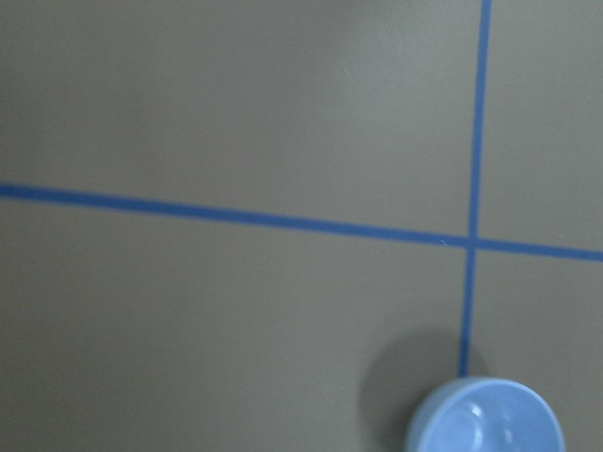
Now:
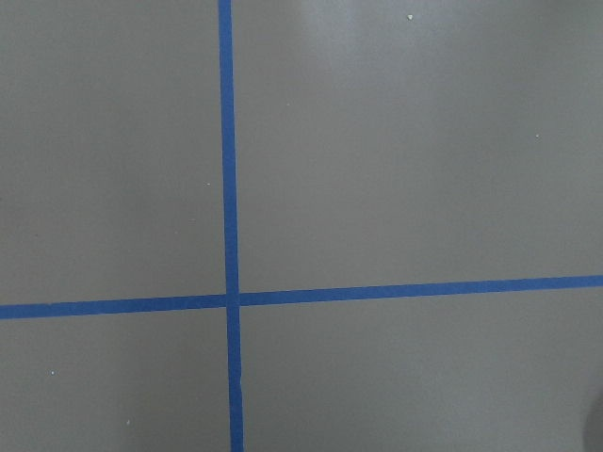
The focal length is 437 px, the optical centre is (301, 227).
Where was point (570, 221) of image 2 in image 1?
[369, 163]
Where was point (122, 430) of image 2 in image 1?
out of view
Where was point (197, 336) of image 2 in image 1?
out of view
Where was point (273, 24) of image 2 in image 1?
out of view
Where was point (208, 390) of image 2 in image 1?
out of view
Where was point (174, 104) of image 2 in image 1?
out of view
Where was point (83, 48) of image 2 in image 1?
out of view
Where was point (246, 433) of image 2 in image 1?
out of view
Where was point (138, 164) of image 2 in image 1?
out of view
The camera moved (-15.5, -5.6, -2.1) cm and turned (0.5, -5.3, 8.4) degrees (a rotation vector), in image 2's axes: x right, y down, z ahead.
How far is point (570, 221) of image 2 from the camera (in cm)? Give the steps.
Match in image 1: (369, 163)
Lens distortion: small
Corrected for the turn = (369, 163) rotated by (-0.5, 5.3, -8.4) degrees = (401, 153)
Parallax in x = 401 − 570 = -169 px
Pixels from centre = 401 − 301 = 100 px
Depth = (focal length × move right − pixels from centre × move ahead) ÷ parallax = (437 × (-15.5) − 100 × (-2.1)) ÷ (-169) = (-6773.5 − (-210)) ÷ (-169) = -6563.5 ÷ (-169) = 38.8 cm
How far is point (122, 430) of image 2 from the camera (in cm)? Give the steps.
Match in image 1: out of view, so can't triangulate
Estimated depth ≈ 32.7 cm
